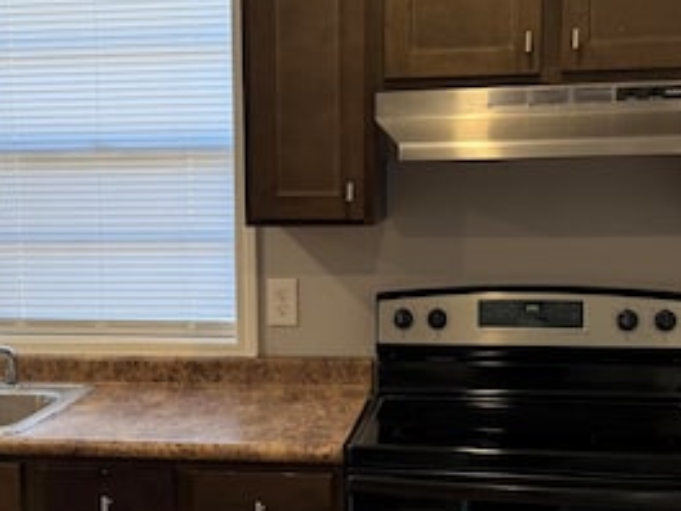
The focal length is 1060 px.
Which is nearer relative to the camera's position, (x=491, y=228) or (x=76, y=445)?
(x=76, y=445)

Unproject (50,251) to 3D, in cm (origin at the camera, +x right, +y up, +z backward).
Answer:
(-84, 1, -302)

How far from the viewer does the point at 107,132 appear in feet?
9.75

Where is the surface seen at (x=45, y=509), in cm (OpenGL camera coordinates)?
(-66, -57, -232)

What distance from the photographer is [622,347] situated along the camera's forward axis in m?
2.67

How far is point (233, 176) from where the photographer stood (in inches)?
115

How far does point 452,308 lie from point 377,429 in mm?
470

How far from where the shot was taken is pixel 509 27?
8.00ft

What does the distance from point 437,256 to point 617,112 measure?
63 centimetres

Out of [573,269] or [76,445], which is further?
[573,269]

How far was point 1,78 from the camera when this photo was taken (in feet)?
9.77

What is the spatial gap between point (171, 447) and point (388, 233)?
874mm

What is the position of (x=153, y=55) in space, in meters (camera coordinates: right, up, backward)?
(-0.52, 0.55, -2.93)

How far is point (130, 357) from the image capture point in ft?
9.51

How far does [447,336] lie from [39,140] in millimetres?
1275

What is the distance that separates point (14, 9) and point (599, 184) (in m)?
1.66

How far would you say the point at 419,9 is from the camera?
8.06ft

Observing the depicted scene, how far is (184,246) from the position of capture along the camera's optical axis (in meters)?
2.97

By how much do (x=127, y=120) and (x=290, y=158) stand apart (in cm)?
65

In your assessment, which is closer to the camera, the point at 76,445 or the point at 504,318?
the point at 76,445

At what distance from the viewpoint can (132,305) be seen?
300 centimetres
